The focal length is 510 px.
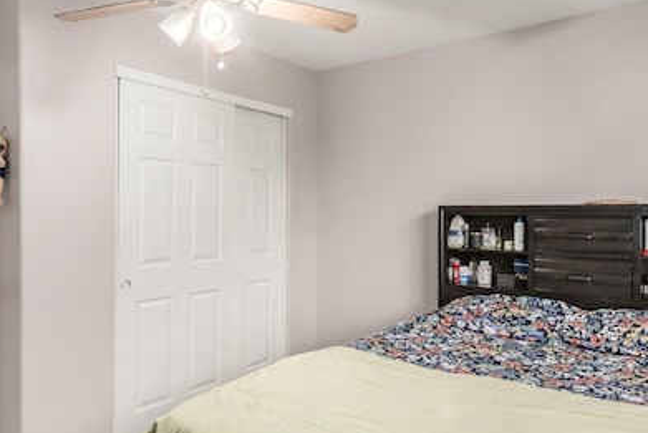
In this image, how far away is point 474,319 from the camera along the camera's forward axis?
2.74m

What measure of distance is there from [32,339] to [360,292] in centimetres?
219

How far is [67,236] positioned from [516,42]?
2.80m

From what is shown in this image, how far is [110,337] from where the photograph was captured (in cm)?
274

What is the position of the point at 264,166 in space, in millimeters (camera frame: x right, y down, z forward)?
(-434, -362, 3746)

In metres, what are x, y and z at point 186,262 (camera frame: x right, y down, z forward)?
(-0.85, 0.29, 3.19)

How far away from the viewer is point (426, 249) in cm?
354

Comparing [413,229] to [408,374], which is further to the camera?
[413,229]

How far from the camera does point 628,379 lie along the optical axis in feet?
6.22

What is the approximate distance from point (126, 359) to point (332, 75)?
251 centimetres

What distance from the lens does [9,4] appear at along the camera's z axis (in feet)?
7.96

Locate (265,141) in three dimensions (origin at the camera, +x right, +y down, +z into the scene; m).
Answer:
(-0.42, -0.55, 3.76)

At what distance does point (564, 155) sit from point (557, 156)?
4 centimetres

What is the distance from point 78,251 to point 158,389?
974 millimetres

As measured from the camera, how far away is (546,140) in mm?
3075

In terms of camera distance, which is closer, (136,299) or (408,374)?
(408,374)

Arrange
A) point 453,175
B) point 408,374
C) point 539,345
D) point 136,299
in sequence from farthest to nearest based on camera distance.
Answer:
point 453,175
point 136,299
point 539,345
point 408,374

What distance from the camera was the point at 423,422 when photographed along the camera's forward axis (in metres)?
1.48

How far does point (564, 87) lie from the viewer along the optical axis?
3.01 meters

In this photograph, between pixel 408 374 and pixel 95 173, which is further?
pixel 95 173

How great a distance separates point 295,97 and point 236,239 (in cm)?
122

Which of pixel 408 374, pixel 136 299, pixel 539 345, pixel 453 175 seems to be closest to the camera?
pixel 408 374

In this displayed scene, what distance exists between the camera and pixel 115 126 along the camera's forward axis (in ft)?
9.05
